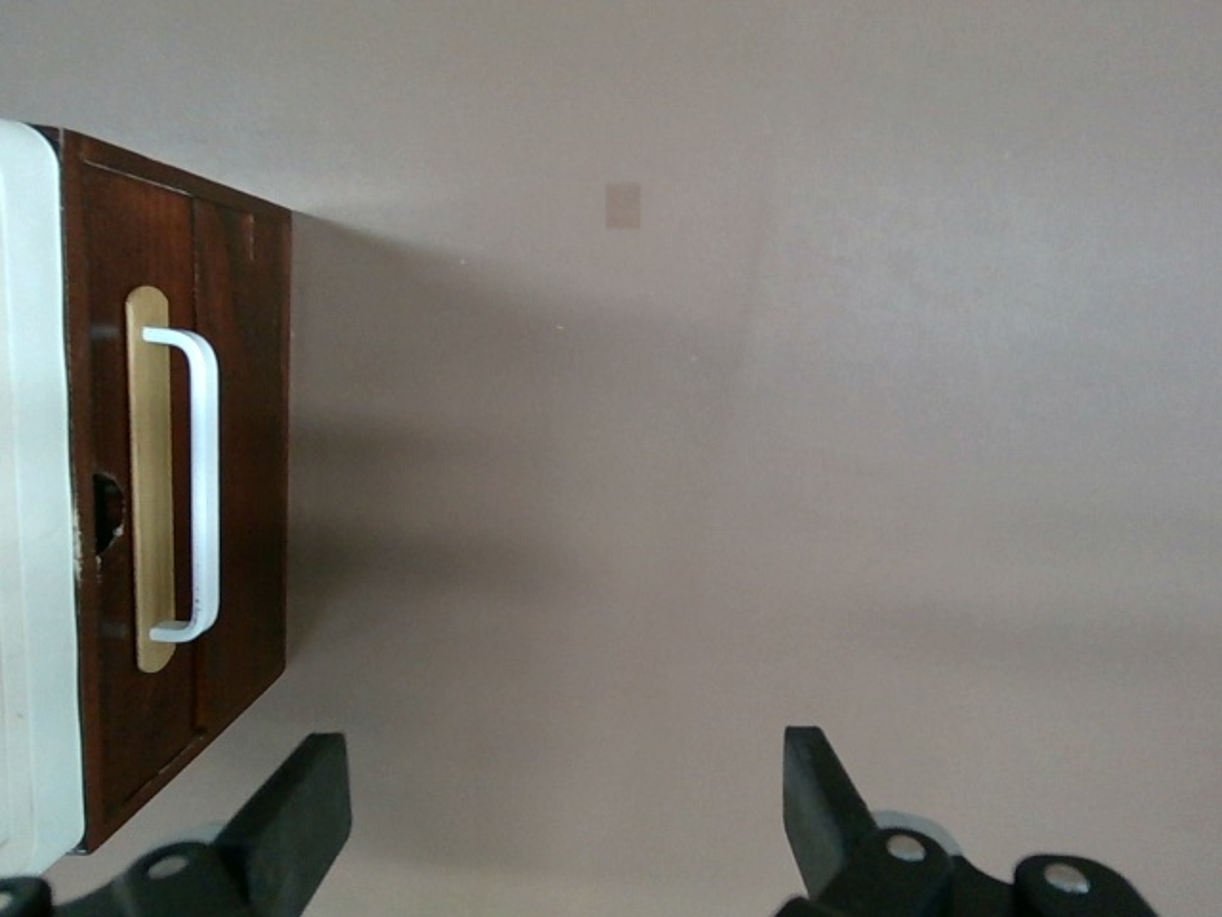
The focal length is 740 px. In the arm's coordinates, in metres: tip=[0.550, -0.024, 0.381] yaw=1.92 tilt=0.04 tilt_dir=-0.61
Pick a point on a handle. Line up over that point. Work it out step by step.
Handle: at (201, 478)
Spot straight below the gripper: (612, 446)
Error right in the image: about -0.215 m
Error up in the image: about 0.006 m, ignoring height (the point only appears below the landing spot because of the viewpoint)
Image right, in the arm's axes = (cos(yaw), sin(yaw)) = (cos(1.92), sin(1.92)) = (-0.342, 0.940)
Image up, in the arm's axes = (-sin(yaw), cos(yaw)) = (-0.940, -0.342)
Move = error right * image right + error up * image up = -0.215 * (-0.342, 0.940) + 0.006 * (-0.940, -0.342) = (0.068, -0.204) m
Goal = tip + move = (0.550, -0.024) + (0.068, -0.204) = (0.618, -0.228) m
Length of the move = sqrt(0.068^2 + (-0.204)^2) = 0.215 m
Lined up before moving (within 0.02 m)? 0.215 >= 0.02, so no
